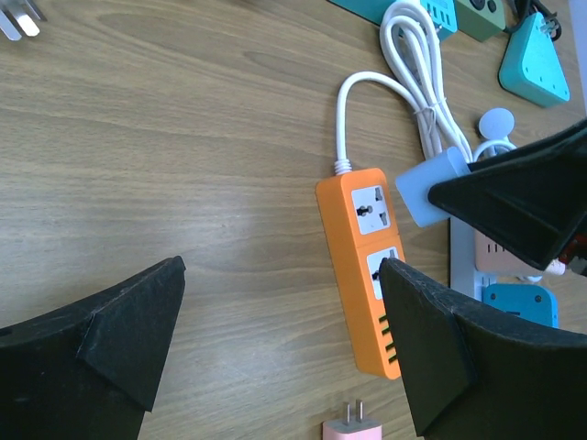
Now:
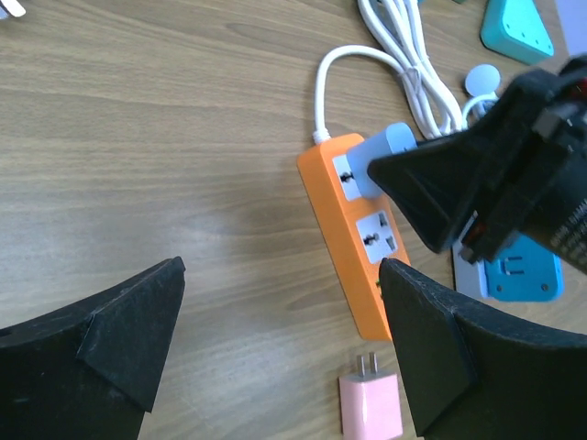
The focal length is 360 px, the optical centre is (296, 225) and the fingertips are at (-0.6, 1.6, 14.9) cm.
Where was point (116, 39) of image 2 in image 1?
[130, 63]
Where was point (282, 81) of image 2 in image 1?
[294, 113]
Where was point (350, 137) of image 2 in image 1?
[371, 170]
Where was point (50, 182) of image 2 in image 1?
[47, 209]
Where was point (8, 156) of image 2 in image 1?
[6, 180]
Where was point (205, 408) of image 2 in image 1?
out of view
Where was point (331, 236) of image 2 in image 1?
[341, 270]
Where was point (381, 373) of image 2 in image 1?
[366, 422]
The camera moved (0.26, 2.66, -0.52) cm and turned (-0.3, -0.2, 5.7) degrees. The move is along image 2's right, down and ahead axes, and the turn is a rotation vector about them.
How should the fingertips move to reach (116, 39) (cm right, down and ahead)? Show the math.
Same point in image 1: (130, 63)
Lens distortion: small
With the camera's turn undone = (130, 63) rotated by (0.3, 0.2, -5.7) degrees = (116, 78)
Disparity in y = 78 − 39 = 39 px
Pixels from centre = 78 − 225 = -147 px
Depth = (focal length × move down − pixels from centre × move ahead) ÷ disparity = (360 × 2.66 − (-147) × (-0.52)) ÷ 39 = (957.6 − 76.44) ÷ 39 = 881.16 ÷ 39 = 22.6 cm
Right of the camera ≈ -11.5 cm
Down from the camera ≈ -11.8 cm
Offset = (right, down, depth) − fingertips = (-11.5, -11.8, 22.6) − (-0.6, 1.6, 14.9) = (-10.9, -13.4, 7.7) cm
Is that point where the fingertips would close? no
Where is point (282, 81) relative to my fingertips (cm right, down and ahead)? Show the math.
Same point in image 1: (294, 113)
Lens distortion: small
With the camera's turn undone = (294, 113) rotated by (0.3, 0.2, -5.7) degrees = (284, 112)
Disparity in y = 112 − 81 = 31 px
Pixels from centre = 112 − 225 = -113 px
Depth = (focal length × move down − pixels from centre × move ahead) ÷ disparity = (360 × 2.66 − (-113) × (-0.52)) ÷ 31 = (957.6 − 58.76) ÷ 31 = 898.84 ÷ 31 = 29.0 cm
Right of the camera = (x − centre x) × depth ÷ focal length = (282 − 296) × 29.0 ÷ 360 = -1.1 cm
Down from the camera = (y − centre y) × depth ÷ focal length = (81 − 225) × 29.0 ÷ 360 = -11.6 cm
Offset = (right, down, depth) − fingertips = (-1.1, -11.6, 29.0) − (-0.6, 1.6, 14.9) = (-0.5, -13.2, 14.1) cm
Is that point where the fingertips would close? no
